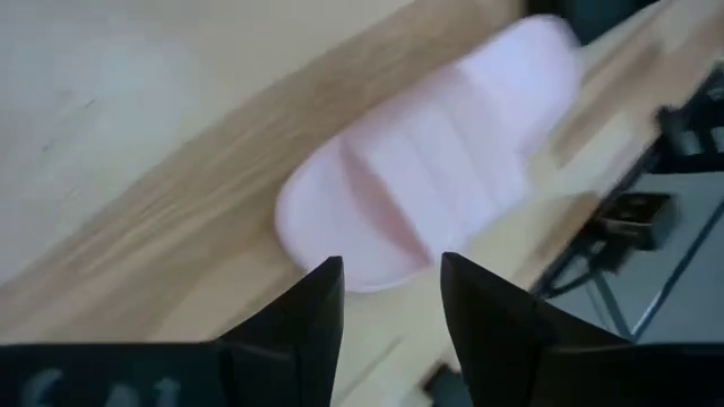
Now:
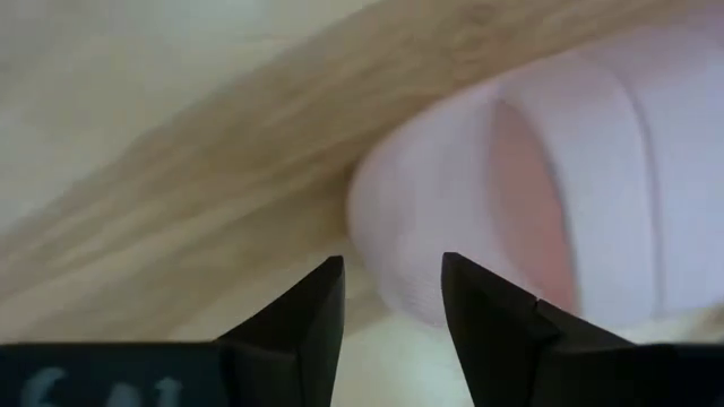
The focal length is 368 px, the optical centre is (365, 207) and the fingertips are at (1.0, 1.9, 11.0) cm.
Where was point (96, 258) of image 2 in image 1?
[112, 264]
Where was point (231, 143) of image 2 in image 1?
[193, 177]
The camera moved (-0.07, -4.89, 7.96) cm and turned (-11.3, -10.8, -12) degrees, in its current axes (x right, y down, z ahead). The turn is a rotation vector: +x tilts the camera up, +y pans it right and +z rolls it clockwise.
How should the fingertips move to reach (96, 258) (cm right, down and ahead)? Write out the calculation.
In image 1: (112, 264)
Lens distortion: small
Corrected for the turn = (112, 264) rotated by (11.3, 10.8, 12) degrees = (204, 148)
Shift in y = 148 - 258 = -110 px
Pixels from centre = 148 - 207 = -59 px
Depth = (focal length * move down - pixels from centre * move ahead) / shift = (368 * (-4.89) - (-59) * 7.96) / (-110) = (-1799.52 - (-469.64)) / (-110) = -1329.88 / (-110) = 12.1 cm
Right of the camera ≈ -9.0 cm
Down from the camera ≈ 1.7 cm
From the fingertips = (right, down, depth) - fingertips = (-9.0, 1.7, 12.1) - (1.0, 1.9, 11.0) = (-10.0, -0.2, 1.1) cm
If I closed now, would that point be between the fingertips? no
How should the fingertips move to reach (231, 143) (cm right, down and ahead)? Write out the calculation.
In image 1: (193, 177)
Lens distortion: small
Corrected for the turn = (193, 177) rotated by (11.3, 10.8, 12) degrees = (283, 79)
Shift in y = 79 - 143 = -64 px
Pixels from centre = 79 - 207 = -128 px
Depth = (focal length * move down - pixels from centre * move ahead) / shift = (368 * (-4.89) - (-128) * 7.96) / (-64) = (-1799.52 - (-1018.88)) / (-64) = -780.64 / (-64) = 12.2 cm
Right of the camera = (x - centre x) * depth / focal length = (231 - 365) * 12.2 / 368 = -4.4 cm
Down from the camera = (y - centre y) * depth / focal length = (143 - 207) * 12.2 / 368 = -2.1 cm
From the fingertips = (right, down, depth) - fingertips = (-4.4, -2.1, 12.2) - (1.0, 1.9, 11.0) = (-5.4, -4.0, 1.2) cm
If I closed now, would that point be between the fingertips? no
